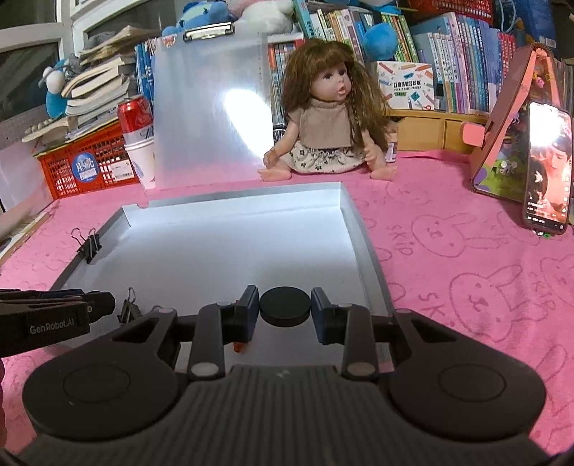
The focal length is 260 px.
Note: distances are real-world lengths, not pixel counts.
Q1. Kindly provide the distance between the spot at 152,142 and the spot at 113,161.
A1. approximately 0.154 m

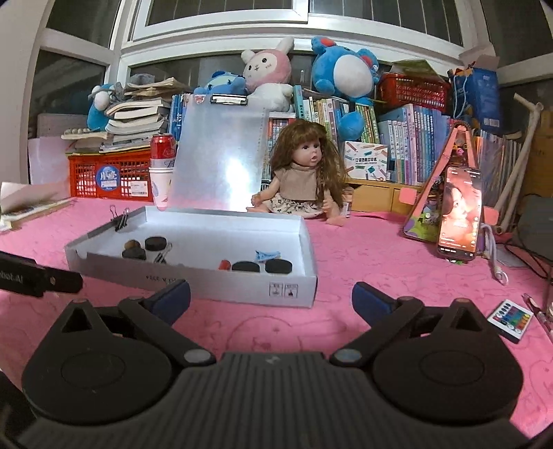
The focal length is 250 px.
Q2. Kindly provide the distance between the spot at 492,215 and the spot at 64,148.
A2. approximately 1.171 m

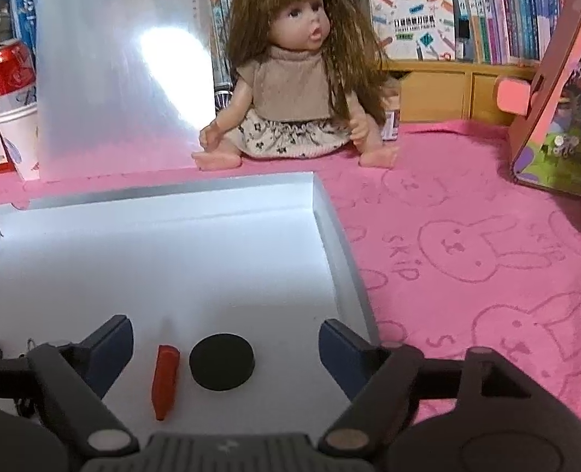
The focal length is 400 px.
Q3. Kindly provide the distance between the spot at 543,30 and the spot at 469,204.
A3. approximately 0.393 m

